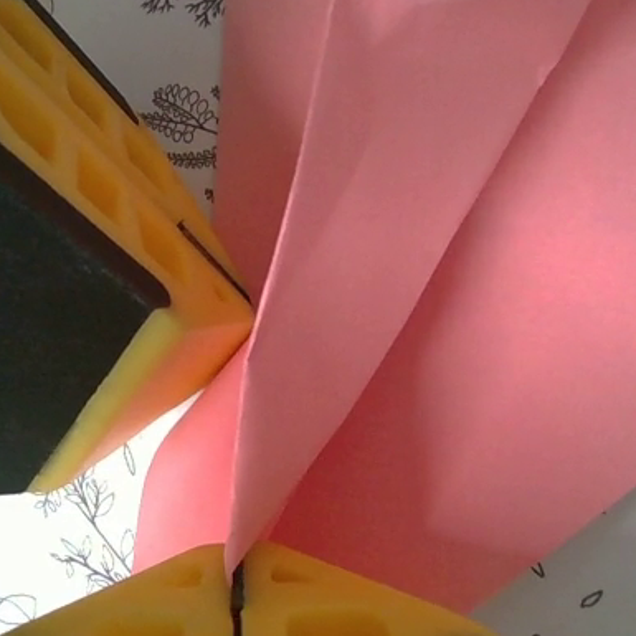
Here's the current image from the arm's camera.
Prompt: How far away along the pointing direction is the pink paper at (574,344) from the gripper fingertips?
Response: around 0.012 meters

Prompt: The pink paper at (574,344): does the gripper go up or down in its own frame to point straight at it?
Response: up

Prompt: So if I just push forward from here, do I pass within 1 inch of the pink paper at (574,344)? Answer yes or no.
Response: no

